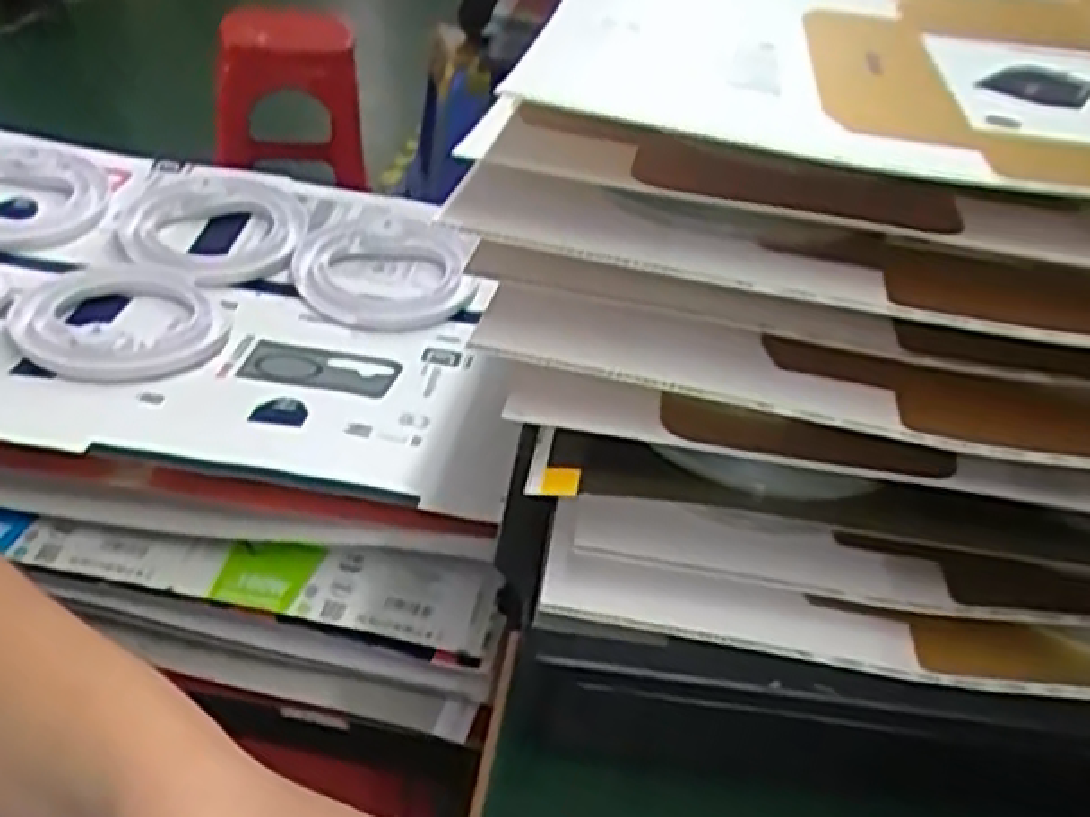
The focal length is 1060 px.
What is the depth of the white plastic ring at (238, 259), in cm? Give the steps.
Edge pixels: (132, 201), (291, 257)
True size ≈ 12.6 cm
Size in the image = √((291 − 132)² + (257 − 201)²) = 169 px
Depth = focal length × true size ÷ size in the image = 1060 × 12.6 ÷ 169 = 79.0 cm
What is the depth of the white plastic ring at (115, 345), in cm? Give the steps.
Edge pixels: (5, 324), (231, 324)
True size ≈ 14.7 cm
Size in the image = 231 − 5 = 226 px
Depth = focal length × true size ÷ size in the image = 1060 × 14.7 ÷ 226 = 68.9 cm
